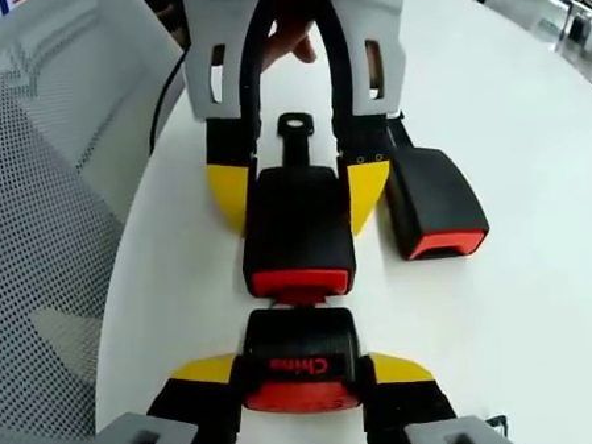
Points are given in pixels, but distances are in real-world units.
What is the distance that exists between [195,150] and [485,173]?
0.800ft

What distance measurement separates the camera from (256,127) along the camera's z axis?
128 millimetres

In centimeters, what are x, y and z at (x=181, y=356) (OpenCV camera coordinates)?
(-6.1, 7.2, 12.8)

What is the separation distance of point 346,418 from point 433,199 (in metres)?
0.13

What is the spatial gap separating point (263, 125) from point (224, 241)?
0.11 meters

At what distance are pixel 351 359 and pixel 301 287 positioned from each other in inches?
1.69

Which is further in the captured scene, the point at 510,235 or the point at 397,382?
the point at 510,235

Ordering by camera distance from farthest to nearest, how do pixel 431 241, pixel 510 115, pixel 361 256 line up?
pixel 510 115, pixel 361 256, pixel 431 241

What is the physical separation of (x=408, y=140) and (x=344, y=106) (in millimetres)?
98

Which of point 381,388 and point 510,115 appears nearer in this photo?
point 381,388

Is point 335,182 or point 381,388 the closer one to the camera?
point 381,388

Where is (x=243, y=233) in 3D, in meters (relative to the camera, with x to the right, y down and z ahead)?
(-0.032, 0.007, 0.168)

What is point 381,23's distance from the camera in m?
0.10

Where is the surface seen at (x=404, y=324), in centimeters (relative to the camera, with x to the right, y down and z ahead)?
(5.9, 5.6, 13.6)

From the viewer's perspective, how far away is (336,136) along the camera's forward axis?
0.14m

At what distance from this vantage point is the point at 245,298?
147 mm

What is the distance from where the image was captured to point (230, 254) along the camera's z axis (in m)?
0.16

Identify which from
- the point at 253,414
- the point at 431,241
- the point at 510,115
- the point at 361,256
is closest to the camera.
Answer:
the point at 253,414

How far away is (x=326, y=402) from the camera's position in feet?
0.31

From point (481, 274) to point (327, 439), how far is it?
13.3 cm

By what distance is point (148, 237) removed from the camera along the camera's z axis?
0.555 feet

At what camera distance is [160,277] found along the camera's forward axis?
0.504 ft

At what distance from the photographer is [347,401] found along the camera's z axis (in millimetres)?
95
